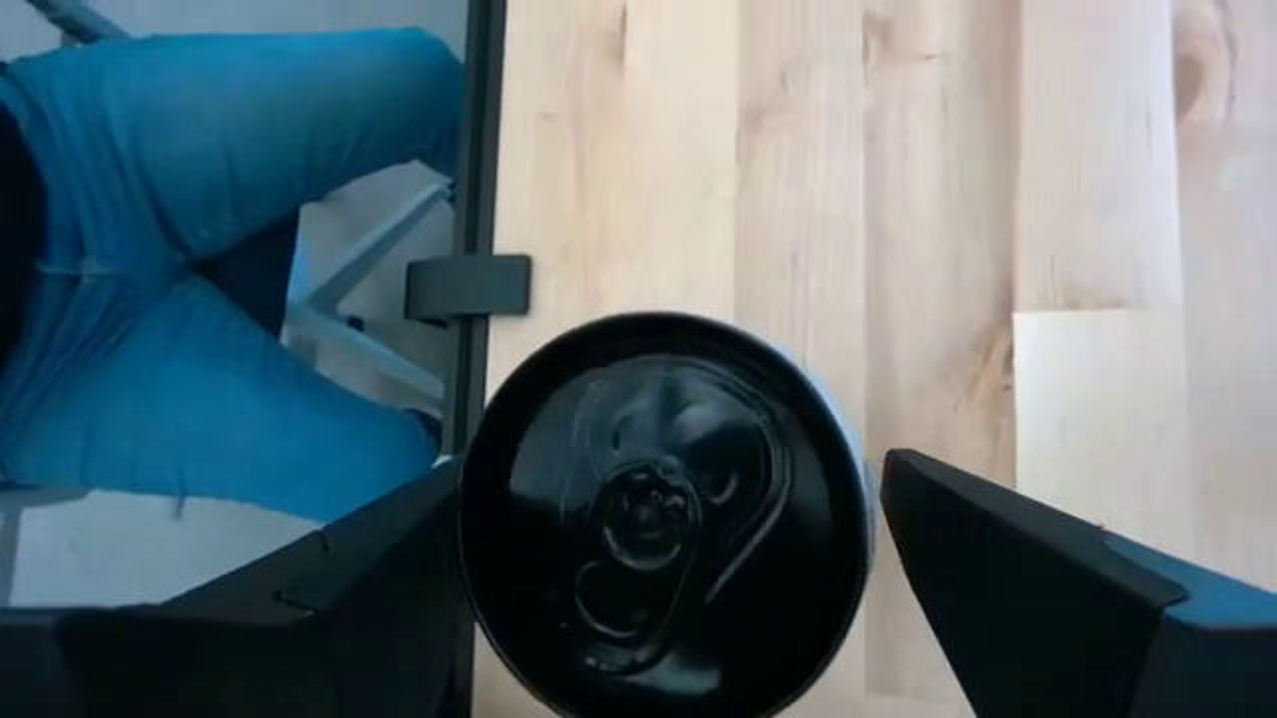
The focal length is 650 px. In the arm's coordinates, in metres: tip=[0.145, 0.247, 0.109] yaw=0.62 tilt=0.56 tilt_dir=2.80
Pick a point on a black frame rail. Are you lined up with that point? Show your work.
Black frame rail: at (475, 200)
Spot straight below the gripper: (694, 472)
Error right in the picture ~ -0.131 m
Error up in the picture ~ 0.106 m
Picture right, in the arm's axes = (cos(yaw), sin(yaw)) = (cos(0.62), sin(0.62)) = (0.814, 0.581)
Picture up, in the arm's axes = (-sin(yaw), cos(yaw)) = (-0.581, 0.814)
Move = error right * picture right + error up * picture up = -0.131 * (0.814, 0.581) + 0.106 * (-0.581, 0.814) = (-0.168, 0.010) m
New position = tip + move = (0.145, 0.247) + (-0.168, 0.010) = (-0.023, 0.257) m
Length of the move = sqrt((-0.168)**2 + 0.010**2) = 0.168 m
Lined up (within 0.02 m)? 0.168 >= 0.02, so no
